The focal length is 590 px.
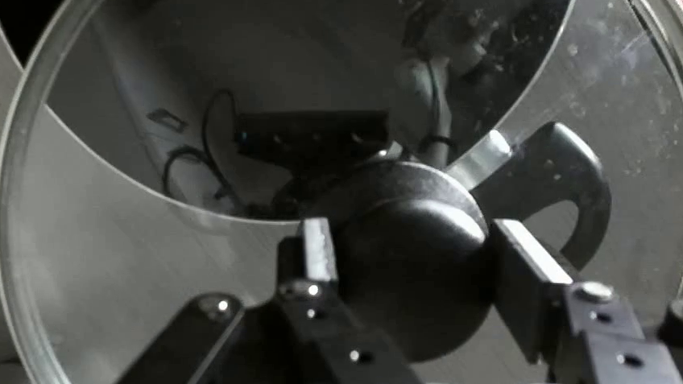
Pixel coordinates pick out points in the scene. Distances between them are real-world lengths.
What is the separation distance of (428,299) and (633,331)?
0.056 metres

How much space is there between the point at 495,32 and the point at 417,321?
0.107m

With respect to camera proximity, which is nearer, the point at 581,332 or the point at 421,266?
the point at 581,332

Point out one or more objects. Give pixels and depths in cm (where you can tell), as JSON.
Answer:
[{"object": "pot handle", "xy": [581, 183], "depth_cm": 22.2}, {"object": "lid", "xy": [138, 287]}]

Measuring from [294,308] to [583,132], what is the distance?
0.146 metres

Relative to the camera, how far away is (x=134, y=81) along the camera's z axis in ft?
0.649

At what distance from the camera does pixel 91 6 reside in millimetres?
191

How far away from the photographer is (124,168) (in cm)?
20.5

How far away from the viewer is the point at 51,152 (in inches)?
7.86

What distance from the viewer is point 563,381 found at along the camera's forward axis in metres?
0.120

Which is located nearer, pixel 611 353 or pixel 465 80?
pixel 611 353

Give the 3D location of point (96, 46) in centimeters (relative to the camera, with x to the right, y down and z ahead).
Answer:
(-8.3, -4.9, 19.4)

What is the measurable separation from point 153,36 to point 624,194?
0.176 meters

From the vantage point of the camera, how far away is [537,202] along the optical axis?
22.1 cm

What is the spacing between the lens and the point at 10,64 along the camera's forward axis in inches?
13.10

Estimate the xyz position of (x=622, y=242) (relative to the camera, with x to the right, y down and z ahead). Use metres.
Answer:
(0.103, 0.019, 0.226)

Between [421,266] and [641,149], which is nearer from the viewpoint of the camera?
[421,266]

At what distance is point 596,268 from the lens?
0.227m
